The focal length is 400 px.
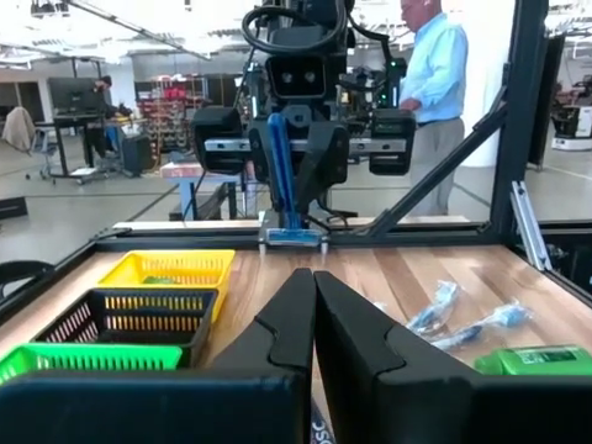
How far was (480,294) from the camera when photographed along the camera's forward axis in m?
0.540

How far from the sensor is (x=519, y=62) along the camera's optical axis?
61.9 centimetres

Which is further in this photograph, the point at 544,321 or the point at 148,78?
the point at 148,78

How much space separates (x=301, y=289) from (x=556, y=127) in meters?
5.620

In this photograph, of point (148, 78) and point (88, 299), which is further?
point (148, 78)

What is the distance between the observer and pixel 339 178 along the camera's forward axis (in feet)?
1.106

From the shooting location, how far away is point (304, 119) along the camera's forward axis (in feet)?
1.097

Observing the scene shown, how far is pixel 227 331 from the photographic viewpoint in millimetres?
463

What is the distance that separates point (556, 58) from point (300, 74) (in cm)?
534.0

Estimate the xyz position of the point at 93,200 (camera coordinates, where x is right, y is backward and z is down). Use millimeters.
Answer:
(-2351, -4493, -250)

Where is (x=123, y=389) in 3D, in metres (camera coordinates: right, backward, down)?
(-0.015, -0.034, 0.014)

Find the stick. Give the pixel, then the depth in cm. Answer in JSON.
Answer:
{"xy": [283, 173], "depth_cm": 26.9}

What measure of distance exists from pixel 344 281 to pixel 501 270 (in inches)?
9.29

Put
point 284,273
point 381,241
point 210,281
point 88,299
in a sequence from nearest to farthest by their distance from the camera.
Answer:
point 88,299 → point 210,281 → point 284,273 → point 381,241

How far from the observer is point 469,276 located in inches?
23.31

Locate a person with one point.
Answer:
[433, 86]

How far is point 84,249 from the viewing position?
693 millimetres

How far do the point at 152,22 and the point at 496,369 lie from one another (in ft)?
15.546

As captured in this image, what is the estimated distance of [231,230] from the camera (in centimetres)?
78.4
